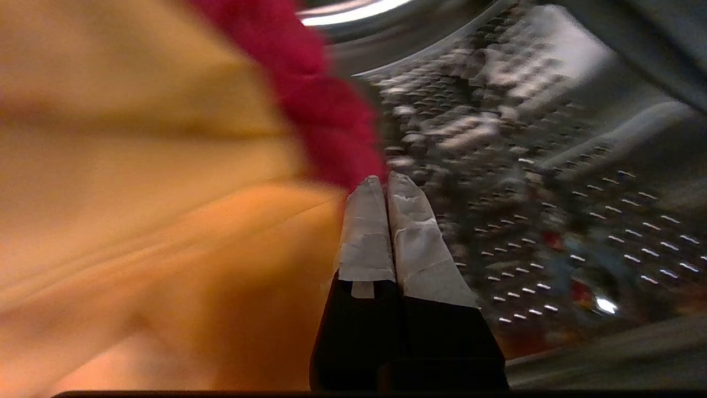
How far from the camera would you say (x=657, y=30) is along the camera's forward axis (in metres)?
0.228

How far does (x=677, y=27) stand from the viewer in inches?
8.48

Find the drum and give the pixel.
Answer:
[552, 193]

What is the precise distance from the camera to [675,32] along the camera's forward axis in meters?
0.217

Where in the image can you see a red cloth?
(315, 83)
